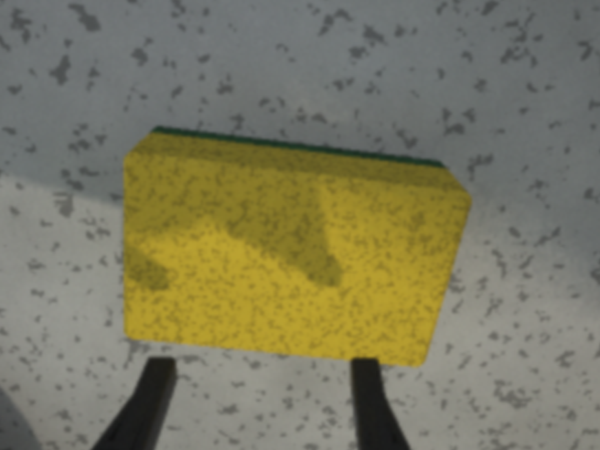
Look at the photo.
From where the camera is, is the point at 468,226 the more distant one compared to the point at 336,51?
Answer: yes
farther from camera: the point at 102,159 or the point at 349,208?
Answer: the point at 102,159
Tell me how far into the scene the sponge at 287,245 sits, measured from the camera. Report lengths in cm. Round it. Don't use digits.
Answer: twelve centimetres
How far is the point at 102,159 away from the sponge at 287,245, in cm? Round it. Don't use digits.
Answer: six centimetres
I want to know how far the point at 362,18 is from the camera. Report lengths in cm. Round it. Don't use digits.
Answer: twelve centimetres
